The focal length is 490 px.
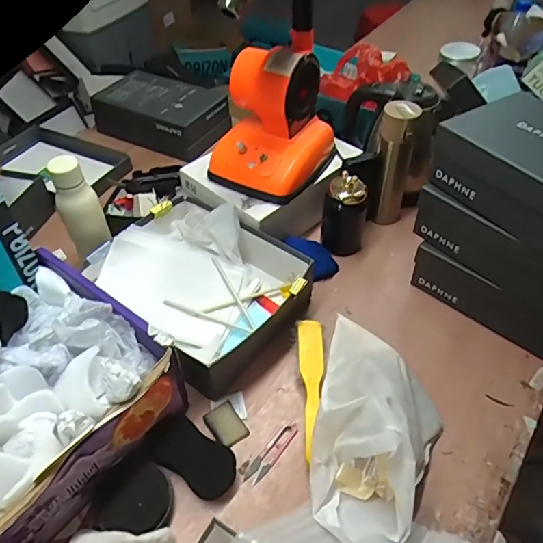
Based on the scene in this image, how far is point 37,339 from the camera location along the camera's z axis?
613 millimetres

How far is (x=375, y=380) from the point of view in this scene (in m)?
0.63

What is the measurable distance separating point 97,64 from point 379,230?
2030 mm

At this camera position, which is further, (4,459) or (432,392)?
(432,392)

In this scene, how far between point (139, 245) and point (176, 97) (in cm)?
47.5

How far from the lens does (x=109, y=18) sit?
2306mm

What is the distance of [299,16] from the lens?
793mm

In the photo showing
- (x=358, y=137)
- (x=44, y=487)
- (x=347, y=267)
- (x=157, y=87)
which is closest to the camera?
(x=44, y=487)

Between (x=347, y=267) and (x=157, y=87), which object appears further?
(x=157, y=87)

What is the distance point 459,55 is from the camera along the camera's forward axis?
1.09m

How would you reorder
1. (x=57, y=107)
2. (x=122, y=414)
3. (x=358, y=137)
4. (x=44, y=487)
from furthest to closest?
1. (x=57, y=107)
2. (x=358, y=137)
3. (x=122, y=414)
4. (x=44, y=487)

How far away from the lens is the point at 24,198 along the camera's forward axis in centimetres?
94.9

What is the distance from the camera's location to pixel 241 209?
852mm

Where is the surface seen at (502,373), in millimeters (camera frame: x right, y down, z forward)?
(351, 155, 739)

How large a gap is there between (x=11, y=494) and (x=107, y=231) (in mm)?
452

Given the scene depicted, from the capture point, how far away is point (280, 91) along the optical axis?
0.80m

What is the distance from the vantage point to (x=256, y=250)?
0.85m

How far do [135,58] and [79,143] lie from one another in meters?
1.56

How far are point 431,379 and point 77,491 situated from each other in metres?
0.52

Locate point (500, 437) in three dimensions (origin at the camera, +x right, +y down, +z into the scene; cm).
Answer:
(31.8, 23.0, 67.4)

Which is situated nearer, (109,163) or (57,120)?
(109,163)

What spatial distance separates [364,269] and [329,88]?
1.379ft

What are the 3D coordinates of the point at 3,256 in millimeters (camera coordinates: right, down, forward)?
(-376, -22, 680)
